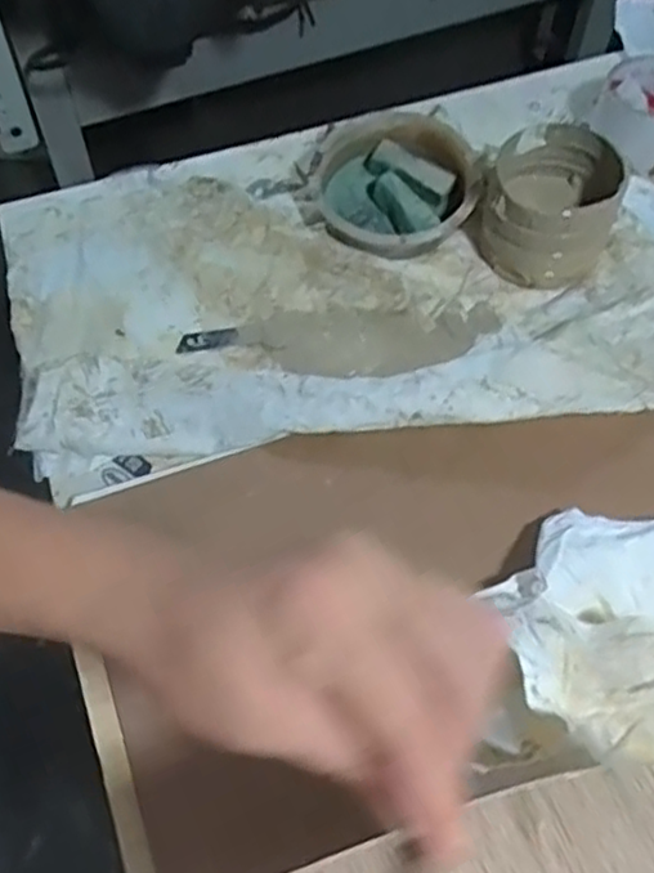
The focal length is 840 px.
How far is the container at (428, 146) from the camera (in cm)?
65.4
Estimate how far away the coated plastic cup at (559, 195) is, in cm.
60.8
